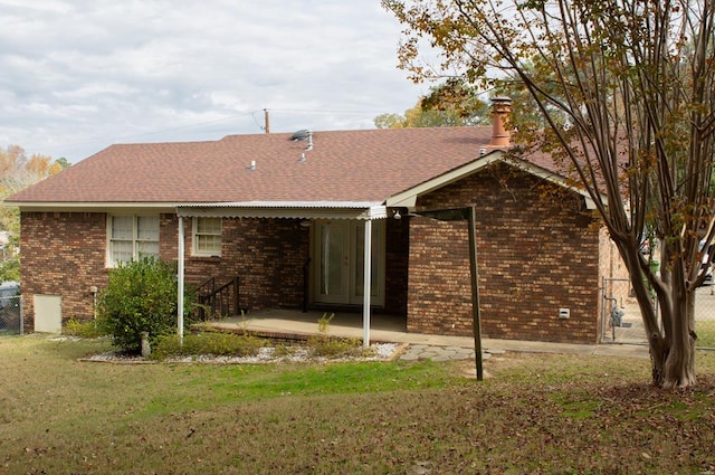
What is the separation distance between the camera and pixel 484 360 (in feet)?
40.0

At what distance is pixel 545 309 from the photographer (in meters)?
13.8

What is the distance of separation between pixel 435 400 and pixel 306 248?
9532 millimetres

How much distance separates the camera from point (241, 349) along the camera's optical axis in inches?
551

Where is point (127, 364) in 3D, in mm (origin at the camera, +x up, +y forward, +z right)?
(-2379, 13898, -4289)

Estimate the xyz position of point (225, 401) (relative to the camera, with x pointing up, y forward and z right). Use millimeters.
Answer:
(-2237, 10133, -1803)

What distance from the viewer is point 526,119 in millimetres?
9477

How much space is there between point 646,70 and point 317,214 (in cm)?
803

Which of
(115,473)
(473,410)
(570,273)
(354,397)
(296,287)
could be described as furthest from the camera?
(296,287)

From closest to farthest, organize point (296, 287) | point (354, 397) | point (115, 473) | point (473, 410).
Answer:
point (115, 473) → point (473, 410) → point (354, 397) → point (296, 287)

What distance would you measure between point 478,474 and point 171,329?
10382mm

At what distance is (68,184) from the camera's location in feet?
67.7

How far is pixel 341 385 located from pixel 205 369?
3.28 metres

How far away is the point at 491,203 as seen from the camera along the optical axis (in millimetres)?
14055

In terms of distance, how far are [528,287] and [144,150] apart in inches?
552

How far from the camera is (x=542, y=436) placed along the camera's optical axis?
689 cm

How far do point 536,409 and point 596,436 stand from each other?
114 centimetres

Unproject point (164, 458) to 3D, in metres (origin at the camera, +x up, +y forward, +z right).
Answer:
(-2.11, 7.11, -1.84)

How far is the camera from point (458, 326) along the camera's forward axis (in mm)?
14453

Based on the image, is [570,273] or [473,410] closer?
[473,410]

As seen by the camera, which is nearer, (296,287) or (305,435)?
(305,435)

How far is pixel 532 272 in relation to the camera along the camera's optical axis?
45.4 ft

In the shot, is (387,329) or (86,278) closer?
(387,329)
